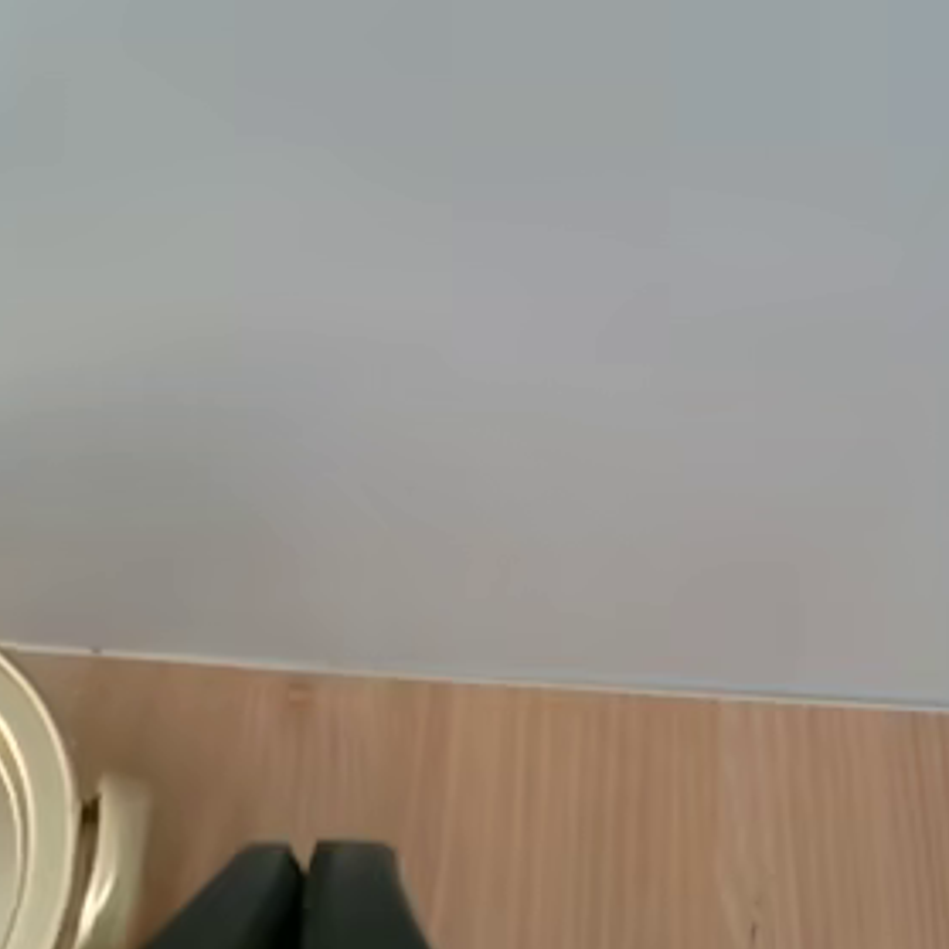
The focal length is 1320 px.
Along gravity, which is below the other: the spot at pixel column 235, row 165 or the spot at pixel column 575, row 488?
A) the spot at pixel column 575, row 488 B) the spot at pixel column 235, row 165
A) the spot at pixel column 575, row 488
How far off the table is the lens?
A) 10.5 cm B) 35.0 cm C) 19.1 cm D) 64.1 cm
B) 35.0 cm
